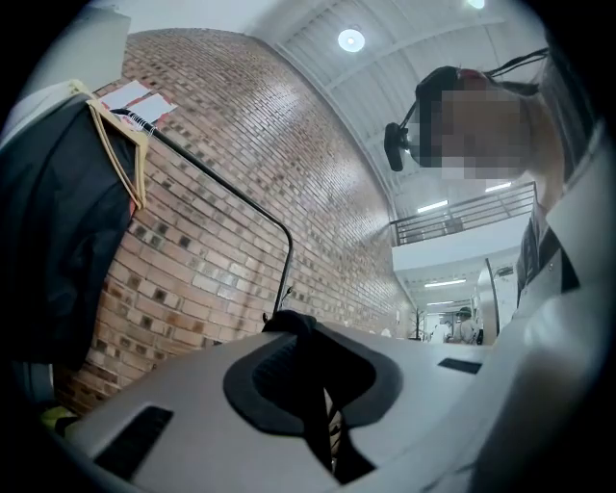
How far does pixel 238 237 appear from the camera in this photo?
0.737 m

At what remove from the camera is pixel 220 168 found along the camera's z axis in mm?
717

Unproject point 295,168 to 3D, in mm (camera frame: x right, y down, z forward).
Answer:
(-108, -704, 1241)

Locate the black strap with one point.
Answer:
(310, 395)

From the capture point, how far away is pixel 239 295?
2.207ft

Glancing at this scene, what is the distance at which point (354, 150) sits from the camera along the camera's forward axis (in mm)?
3189

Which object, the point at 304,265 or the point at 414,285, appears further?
the point at 414,285

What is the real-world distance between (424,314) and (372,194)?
561.2cm

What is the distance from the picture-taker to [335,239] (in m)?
1.473

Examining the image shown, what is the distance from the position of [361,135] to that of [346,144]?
1.829 m

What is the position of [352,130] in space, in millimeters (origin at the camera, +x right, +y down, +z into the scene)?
(1355, -3446, 3621)

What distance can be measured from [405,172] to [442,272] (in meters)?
3.472

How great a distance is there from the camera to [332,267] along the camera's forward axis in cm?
132.9

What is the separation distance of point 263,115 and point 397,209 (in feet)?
18.661

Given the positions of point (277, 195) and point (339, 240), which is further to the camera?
point (339, 240)

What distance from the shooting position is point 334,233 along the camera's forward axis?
1.480 metres

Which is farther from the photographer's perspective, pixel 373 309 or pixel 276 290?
pixel 373 309

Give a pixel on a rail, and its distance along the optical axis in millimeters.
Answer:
(233,191), 545 millimeters

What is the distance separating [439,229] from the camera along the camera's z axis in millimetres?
3237
